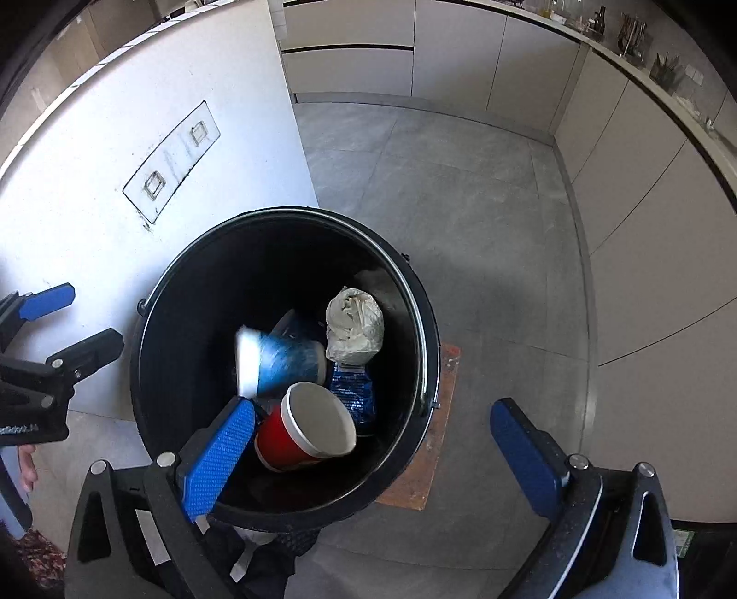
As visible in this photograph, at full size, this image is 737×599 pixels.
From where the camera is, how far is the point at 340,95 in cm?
131.5

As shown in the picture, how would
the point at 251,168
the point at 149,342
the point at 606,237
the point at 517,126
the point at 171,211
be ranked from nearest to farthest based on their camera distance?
the point at 149,342 < the point at 171,211 < the point at 251,168 < the point at 606,237 < the point at 517,126

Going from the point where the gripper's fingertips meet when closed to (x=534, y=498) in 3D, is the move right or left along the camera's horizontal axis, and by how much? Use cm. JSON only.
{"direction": "right", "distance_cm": 5.1}

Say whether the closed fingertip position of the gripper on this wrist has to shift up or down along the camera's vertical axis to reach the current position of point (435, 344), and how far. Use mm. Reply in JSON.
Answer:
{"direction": "up", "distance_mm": 20}

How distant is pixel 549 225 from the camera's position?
999 millimetres

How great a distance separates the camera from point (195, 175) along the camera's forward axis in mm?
318

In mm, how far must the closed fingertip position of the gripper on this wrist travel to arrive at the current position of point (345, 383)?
136

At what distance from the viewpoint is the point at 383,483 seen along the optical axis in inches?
5.55

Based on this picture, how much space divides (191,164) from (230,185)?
0.349ft

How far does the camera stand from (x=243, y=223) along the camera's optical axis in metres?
0.206

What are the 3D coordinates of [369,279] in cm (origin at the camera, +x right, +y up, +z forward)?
(-0.2, 3.0, 22.2)

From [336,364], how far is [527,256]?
3.173 feet

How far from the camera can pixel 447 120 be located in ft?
4.170

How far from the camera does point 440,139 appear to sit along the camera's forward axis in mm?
1198

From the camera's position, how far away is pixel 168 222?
0.984 feet

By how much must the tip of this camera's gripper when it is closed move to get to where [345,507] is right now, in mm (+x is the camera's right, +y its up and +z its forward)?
(-16, -71, 5)

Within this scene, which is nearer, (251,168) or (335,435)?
(335,435)

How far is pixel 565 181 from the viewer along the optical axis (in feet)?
3.476

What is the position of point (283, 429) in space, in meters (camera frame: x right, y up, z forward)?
(-0.067, -0.086, 0.200)

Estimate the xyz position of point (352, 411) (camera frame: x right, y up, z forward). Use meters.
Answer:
(-0.017, -0.086, 0.251)

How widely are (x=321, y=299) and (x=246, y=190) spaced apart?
0.320 m

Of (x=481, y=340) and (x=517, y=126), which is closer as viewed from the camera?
(x=481, y=340)

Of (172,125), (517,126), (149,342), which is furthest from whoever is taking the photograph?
(517,126)

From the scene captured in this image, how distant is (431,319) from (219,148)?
421 millimetres

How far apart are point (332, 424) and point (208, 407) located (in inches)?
5.57

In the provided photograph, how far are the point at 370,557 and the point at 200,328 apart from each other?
816 millimetres

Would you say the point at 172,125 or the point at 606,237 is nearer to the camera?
the point at 172,125
